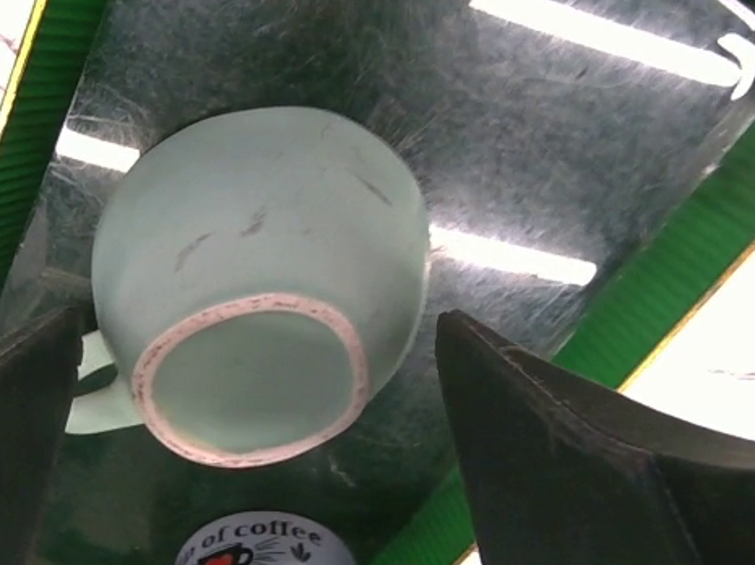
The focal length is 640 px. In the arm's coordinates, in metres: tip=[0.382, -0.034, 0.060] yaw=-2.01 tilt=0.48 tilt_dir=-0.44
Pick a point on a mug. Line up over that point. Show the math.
Mug: pixel (258, 254)
Where the gripper would land: (256, 326)
Gap right in the image ≈ 0.002 m
Gap up in the image ≈ 0.027 m
Image right, in the arm's axes = (cos(yaw), sin(yaw)) = (cos(-2.01), sin(-2.01)) = (-0.425, -0.905)
Image up, in the arm's axes = (-sin(yaw), cos(yaw)) = (0.905, -0.425)
Move = gap right × image right + gap up × image up = 0.002 × (-0.425, -0.905) + 0.027 × (0.905, -0.425) = (0.024, -0.013) m
Target = tip + move = (0.382, -0.034) + (0.024, -0.013) = (0.406, -0.047) m
Distance to move = √(0.024² + (-0.013)²) = 0.027 m
Already lined up (within 0.02 m)? 0.027 ≥ 0.02, so no
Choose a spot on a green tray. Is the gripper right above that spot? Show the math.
Green tray: pixel (710, 231)
Where the gripper would land: (256, 326)
Gap right in the image ≈ 0.121 m
Gap up in the image ≈ 0.013 m
Image right, in the arm's axes = (cos(yaw), sin(yaw)) = (cos(-2.01), sin(-2.01)) = (-0.425, -0.905)
Image up, in the arm's axes = (-sin(yaw), cos(yaw)) = (0.905, -0.425)
Move = gap right × image right + gap up × image up = 0.121 × (-0.425, -0.905) + 0.013 × (0.905, -0.425) = (-0.040, -0.115) m
Target = tip + move = (0.382, -0.034) + (-0.040, -0.115) = (0.342, -0.149) m
Distance to move = √((-0.040)² + (-0.115)²) = 0.122 m
Lined up (within 0.02 m)? 0.122 ≥ 0.02, so no
